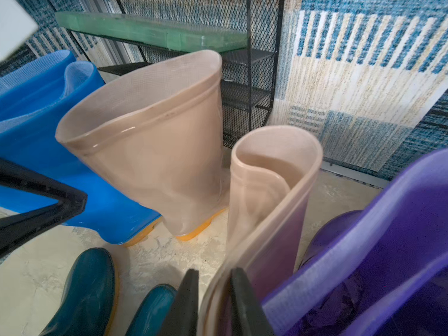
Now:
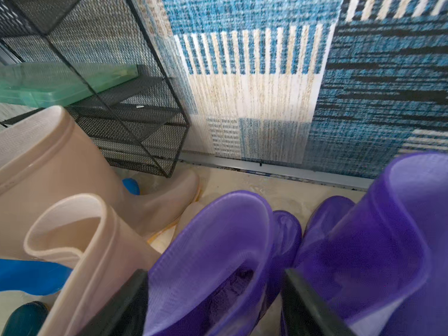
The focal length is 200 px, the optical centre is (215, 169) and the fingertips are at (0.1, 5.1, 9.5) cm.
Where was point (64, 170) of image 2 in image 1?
[206, 116]
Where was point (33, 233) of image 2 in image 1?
[239, 150]
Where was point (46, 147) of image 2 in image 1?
[208, 85]
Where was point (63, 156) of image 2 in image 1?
[212, 100]
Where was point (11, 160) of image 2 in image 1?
[183, 89]
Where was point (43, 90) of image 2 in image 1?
[195, 33]
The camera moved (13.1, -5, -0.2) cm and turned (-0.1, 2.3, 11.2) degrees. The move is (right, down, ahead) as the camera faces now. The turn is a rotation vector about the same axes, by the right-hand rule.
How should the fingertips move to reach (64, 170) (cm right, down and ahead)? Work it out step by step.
In image 1: (206, 116)
Lens distortion: small
Without the rotation = (206, 116) rotated by (0.1, -2.3, -11.2) degrees = (188, 119)
Shift in x = 188 - 64 = 124 px
Pixels from centre = 188 - 215 = -27 px
Depth = (focal length * move right - pixels from centre * move ahead) / shift = (200 * 13.1 - (-27) * (-0.2)) / 124 = (2620 - 5.4) / 124 = 2614.6 / 124 = 21.1 cm
Right of the camera = (x - centre x) * depth / focal length = (64 - 215) * 21.1 / 200 = -15.9 cm
Down from the camera = (y - centre y) * depth / focal length = (170 - 169) * 21.1 / 200 = 0.1 cm
From the fingertips = (right, down, depth) - fingertips = (-15.9, 0.1, 21.1) - (0.1, 5.1, 9.5) = (-16.0, -5.0, 11.6) cm
Between the fingers? no
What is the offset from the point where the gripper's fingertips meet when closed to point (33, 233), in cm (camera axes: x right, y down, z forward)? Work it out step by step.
In image 1: (239, 150)
Lens distortion: small
Without the rotation = (239, 150) rotated by (0.1, -2.3, -11.2) degrees = (227, 146)
Shift in x = 227 - 33 = 194 px
Pixels from centre = 227 - 215 = 12 px
Depth = (focal length * move right - pixels from centre * move ahead) / shift = (200 * 13.1 - 12 * (-0.2)) / 194 = (2620 - (-2.4)) / 194 = 2622.4 / 194 = 13.5 cm
Right of the camera ~ -12.3 cm
Down from the camera ~ 4.1 cm
From the fingertips = (right, down, depth) - fingertips = (-12.3, 4.1, 13.5) - (0.1, 5.1, 9.5) = (-12.4, -1.0, 4.0) cm
Between the fingers? no
